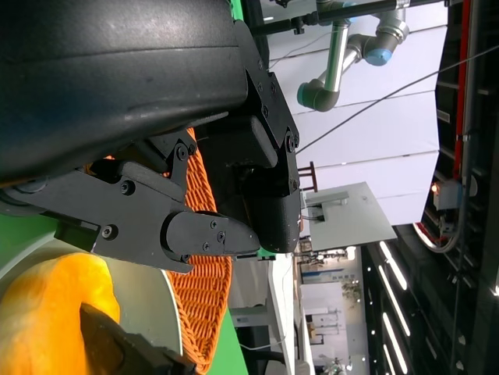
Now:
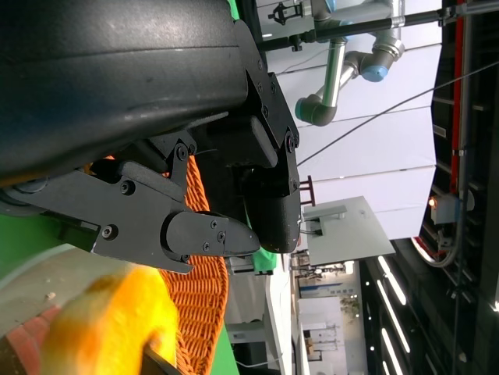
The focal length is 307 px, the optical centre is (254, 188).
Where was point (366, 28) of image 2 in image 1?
[370, 9]
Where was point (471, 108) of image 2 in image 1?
[476, 93]
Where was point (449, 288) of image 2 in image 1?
[450, 273]
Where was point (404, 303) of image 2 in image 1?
[405, 288]
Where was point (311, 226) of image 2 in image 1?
[313, 212]
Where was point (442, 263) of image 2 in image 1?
[444, 249]
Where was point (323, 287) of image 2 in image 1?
[325, 272]
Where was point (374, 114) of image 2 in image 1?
[376, 99]
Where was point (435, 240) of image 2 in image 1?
[437, 225]
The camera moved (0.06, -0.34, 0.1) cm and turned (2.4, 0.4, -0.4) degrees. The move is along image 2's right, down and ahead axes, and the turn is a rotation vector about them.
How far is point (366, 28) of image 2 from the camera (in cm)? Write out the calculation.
Match in image 1: (370, 9)
Lens distortion: small
Without the rotation = (370, 9) rotated by (-2.4, -0.4, 0.4) degrees = (366, 27)
Parallax in y = 27 - 28 = -1 px, too small to triangulate
Depth by eye ≈ 109.5 cm
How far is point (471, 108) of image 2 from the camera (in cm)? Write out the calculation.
Match in image 1: (476, 93)
Lens distortion: small
Without the rotation = (476, 93) rotated by (-2.4, -0.4, 0.4) degrees = (471, 109)
Parallax in y = 109 - 108 = 1 px, too small to triangulate
Depth by eye ≈ 329.2 cm
